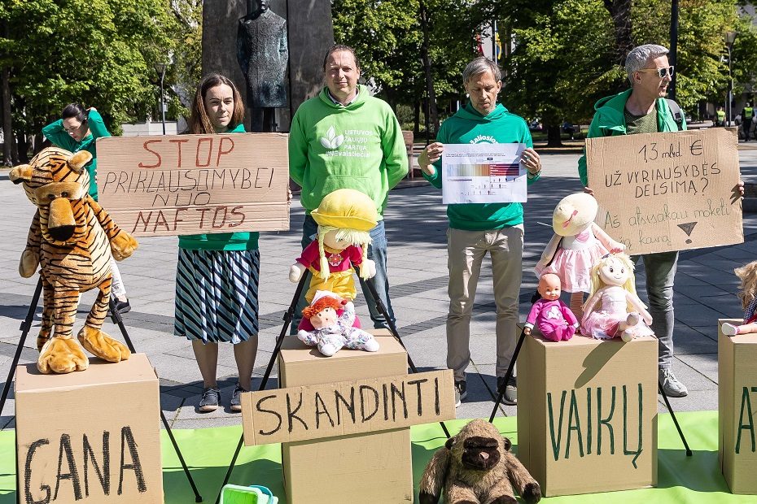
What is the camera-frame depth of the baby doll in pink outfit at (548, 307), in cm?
380.1
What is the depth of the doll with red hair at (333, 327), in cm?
367.5
